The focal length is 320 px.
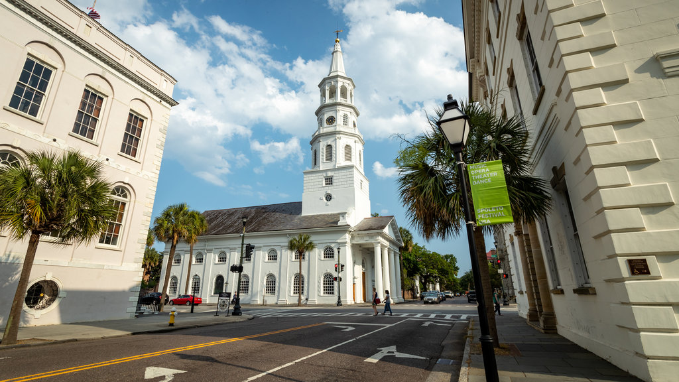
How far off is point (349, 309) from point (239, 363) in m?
23.8

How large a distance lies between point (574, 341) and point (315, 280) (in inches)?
1349

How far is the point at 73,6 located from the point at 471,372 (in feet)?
71.3

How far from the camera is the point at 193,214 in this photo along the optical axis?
1385 inches

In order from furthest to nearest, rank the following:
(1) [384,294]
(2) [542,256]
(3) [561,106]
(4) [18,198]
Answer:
1. (1) [384,294]
2. (2) [542,256]
3. (4) [18,198]
4. (3) [561,106]

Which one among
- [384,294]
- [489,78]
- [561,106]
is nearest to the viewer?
[561,106]

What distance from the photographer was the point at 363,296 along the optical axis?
43656 mm

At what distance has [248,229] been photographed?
45812 mm

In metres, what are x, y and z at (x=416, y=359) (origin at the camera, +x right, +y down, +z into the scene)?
(1.86, 4.09, 7.85)

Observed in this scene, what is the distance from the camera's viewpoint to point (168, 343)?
9391 mm

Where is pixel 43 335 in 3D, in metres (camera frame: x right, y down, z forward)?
(-9.79, 4.79, 10.67)

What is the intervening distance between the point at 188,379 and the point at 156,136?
1714 cm

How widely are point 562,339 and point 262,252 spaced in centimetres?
3874

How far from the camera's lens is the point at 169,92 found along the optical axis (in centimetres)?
2041

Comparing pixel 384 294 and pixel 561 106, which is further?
pixel 384 294

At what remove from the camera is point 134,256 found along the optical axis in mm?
17219

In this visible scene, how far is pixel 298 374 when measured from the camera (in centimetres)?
612

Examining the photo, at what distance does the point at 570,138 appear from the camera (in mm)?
6402

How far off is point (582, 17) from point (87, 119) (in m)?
19.7

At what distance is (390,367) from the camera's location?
6941 mm

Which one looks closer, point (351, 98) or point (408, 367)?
point (408, 367)

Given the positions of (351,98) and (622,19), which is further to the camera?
(351,98)

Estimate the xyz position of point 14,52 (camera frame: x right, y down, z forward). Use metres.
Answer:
(-13.33, -5.70, 13.25)
